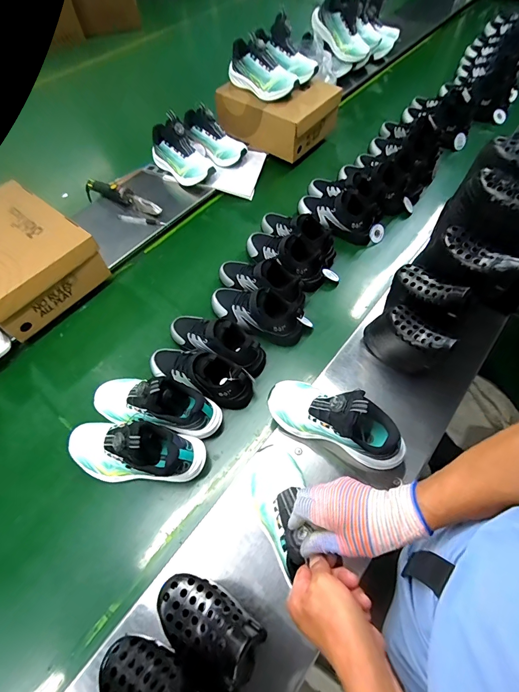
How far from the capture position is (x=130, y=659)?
365mm

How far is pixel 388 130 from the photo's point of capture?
1.055 m

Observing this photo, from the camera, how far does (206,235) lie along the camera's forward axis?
0.914m

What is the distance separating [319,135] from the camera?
1.048 m

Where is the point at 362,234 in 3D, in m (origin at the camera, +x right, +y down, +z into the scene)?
(0.262, -0.283, 0.864)

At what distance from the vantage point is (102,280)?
80.9 cm

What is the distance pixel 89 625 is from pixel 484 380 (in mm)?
1318

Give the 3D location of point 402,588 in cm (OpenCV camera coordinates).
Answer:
(17.9, 30.4, 42.5)

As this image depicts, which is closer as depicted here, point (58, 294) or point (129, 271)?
point (58, 294)

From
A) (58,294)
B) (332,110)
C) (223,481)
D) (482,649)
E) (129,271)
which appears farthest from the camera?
(332,110)

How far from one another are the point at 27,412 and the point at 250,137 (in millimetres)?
975

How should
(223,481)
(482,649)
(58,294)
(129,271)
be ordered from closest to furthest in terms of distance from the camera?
(482,649) → (223,481) → (58,294) → (129,271)

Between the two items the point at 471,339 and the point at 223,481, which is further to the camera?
the point at 471,339

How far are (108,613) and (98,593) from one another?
0.112ft

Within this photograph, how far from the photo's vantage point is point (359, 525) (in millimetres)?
395

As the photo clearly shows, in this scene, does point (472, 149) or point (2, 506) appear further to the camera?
point (472, 149)

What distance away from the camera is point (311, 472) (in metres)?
0.577

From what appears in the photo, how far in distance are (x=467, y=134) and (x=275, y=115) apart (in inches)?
24.39

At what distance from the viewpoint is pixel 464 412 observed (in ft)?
3.902

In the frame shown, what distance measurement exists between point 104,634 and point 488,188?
0.902 metres

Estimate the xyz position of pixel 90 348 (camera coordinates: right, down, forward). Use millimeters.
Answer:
(-373, 6, 748)

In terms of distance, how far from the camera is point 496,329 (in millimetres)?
677

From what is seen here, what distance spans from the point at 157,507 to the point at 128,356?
12.31 inches
